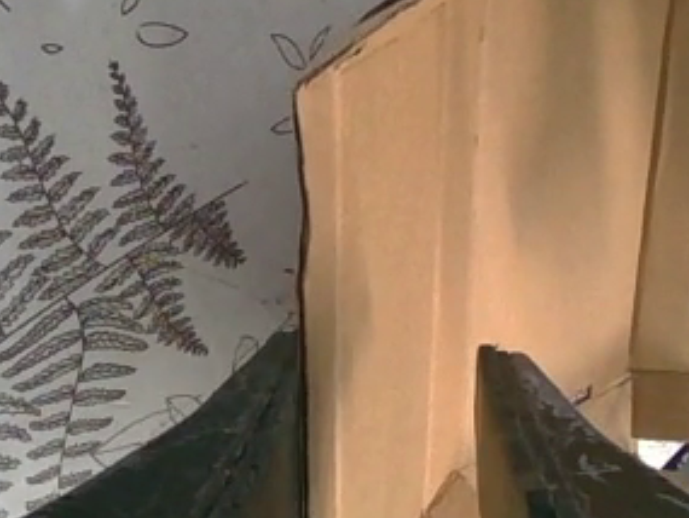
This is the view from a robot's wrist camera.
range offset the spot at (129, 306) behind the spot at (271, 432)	8.4 cm
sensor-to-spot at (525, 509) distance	9.3 cm
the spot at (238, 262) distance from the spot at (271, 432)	10.1 cm
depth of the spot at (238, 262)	20.8 cm
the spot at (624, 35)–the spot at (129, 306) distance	14.8 cm
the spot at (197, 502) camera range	8.9 cm
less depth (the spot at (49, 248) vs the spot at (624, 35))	The spot at (49, 248)
